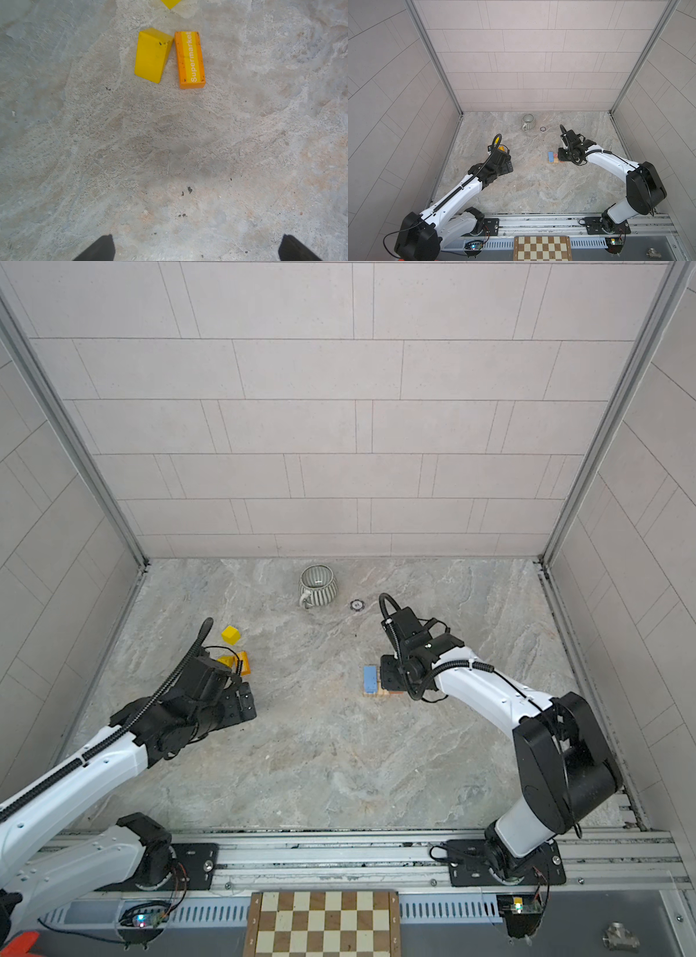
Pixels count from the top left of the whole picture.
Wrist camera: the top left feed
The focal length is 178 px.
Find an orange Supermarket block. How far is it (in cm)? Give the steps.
Pixel: (189, 59)
Opposite edges: (177, 61), (202, 58)
Span in the image = √((202 - 177)² + (61 - 58)²) = 25 px
Physical span ≈ 2.9 cm
Depth = focal length × physical span / span in the image = 178 × 2.9 / 25 = 20.6 cm
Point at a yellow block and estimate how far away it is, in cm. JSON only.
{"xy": [152, 55], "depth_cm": 18.7}
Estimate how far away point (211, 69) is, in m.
0.22
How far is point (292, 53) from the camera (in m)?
0.24
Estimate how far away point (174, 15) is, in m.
0.22
